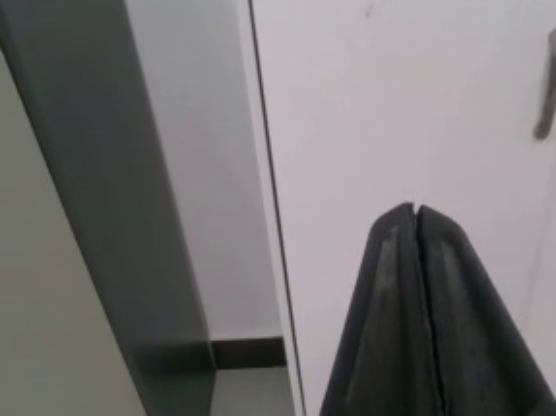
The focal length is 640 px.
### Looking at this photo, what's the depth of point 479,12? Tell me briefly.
Depth: 0.442 m.

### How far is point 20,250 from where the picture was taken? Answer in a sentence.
It's roughly 0.595 m from the lens.

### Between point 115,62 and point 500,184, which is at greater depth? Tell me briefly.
Farther: point 115,62

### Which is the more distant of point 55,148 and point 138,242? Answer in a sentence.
That would be point 138,242.

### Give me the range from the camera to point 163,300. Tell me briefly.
0.794 m, roughly.

